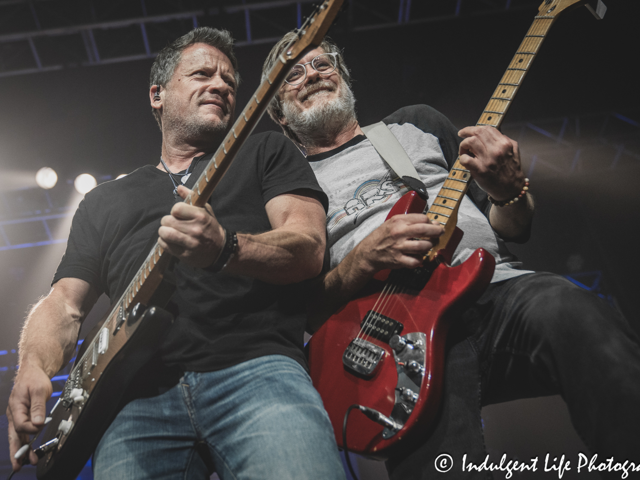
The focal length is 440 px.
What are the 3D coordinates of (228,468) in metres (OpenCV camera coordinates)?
(-0.28, 0.69, 1.33)

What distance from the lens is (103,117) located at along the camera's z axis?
632 cm

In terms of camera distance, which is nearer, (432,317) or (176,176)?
(432,317)

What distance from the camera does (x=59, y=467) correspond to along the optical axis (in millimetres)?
1376

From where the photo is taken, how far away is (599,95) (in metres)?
6.29

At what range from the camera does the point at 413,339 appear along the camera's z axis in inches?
61.1

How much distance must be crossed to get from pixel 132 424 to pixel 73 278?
2.95ft

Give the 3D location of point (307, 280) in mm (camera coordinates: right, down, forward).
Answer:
(-53, 175, 1893)

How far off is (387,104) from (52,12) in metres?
4.63

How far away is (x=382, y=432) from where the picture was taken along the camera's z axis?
1.47 meters

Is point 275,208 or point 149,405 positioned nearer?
point 149,405

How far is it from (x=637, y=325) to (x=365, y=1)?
5.74 meters

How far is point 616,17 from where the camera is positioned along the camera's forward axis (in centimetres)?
575

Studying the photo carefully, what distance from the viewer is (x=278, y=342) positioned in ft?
5.05

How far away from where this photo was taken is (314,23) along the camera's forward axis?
129 cm

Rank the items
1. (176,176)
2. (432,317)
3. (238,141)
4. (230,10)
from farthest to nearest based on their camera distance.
(230,10) > (176,176) > (432,317) > (238,141)

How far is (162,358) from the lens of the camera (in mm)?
1557

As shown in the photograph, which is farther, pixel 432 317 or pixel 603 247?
pixel 603 247

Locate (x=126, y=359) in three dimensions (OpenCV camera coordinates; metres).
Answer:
(-0.63, 0.39, 1.42)

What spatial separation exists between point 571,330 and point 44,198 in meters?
7.47

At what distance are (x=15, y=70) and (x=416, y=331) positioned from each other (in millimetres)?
7018

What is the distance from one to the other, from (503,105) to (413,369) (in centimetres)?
117

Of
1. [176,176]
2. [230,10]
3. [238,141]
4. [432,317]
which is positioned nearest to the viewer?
[238,141]
